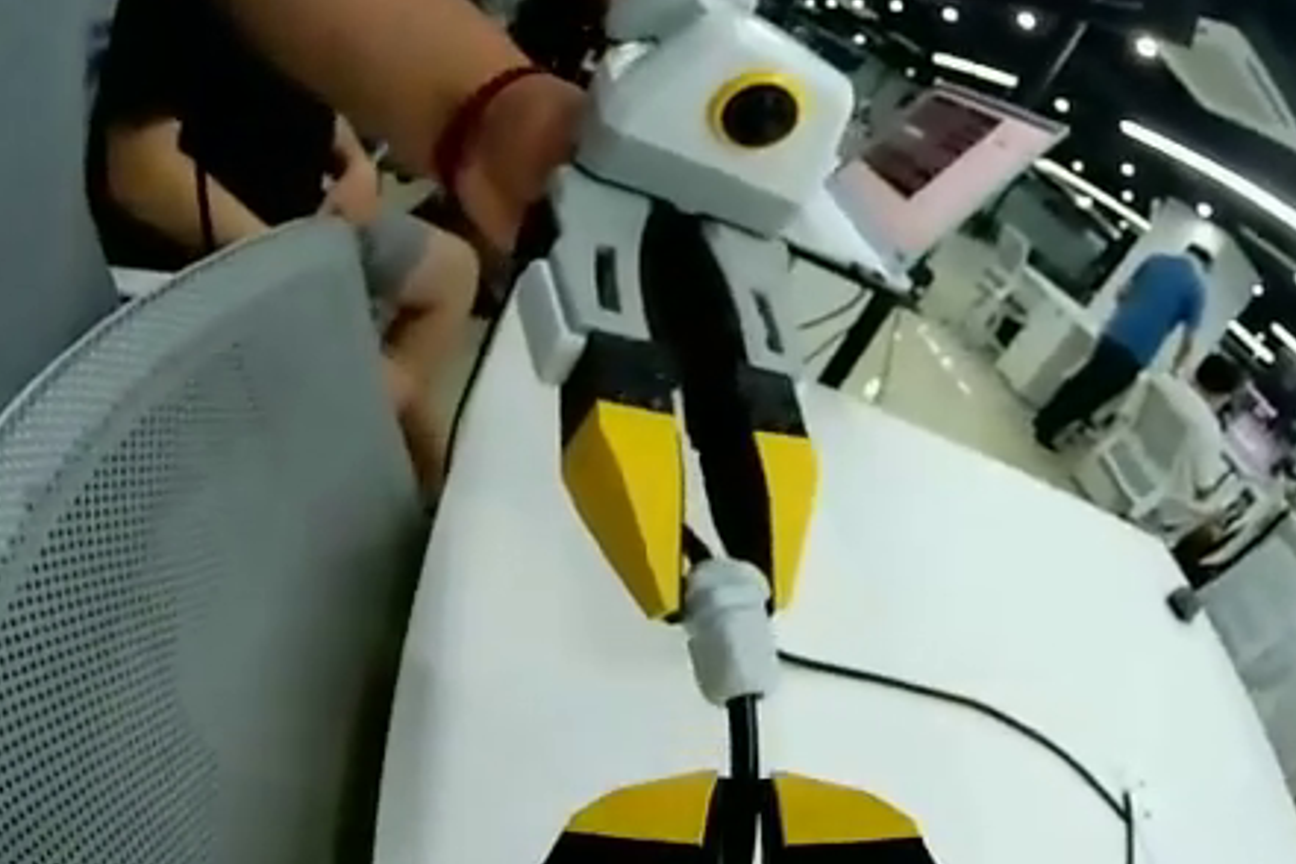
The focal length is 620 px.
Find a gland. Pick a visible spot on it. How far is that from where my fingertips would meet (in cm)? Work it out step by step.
Where the fingertips would meet: pixel (740, 761), depth ≈ 12.5 cm
Gland: pixel (727, 603), depth ≈ 13.4 cm
Ahead = object depth - fingertip depth = 13.4 - 12.5 = 0.9 cm
Right of the fingertips ≈ -0.3 cm
Down from the fingertips ≈ -3.4 cm
Straight-line distance = √(ahead² + right² + down²) = √(0.9² + (-0.3)² + (-3.4)²) = 3.5 cm
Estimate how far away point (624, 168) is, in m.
0.171
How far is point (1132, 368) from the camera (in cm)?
278.1
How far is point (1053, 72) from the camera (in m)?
0.544
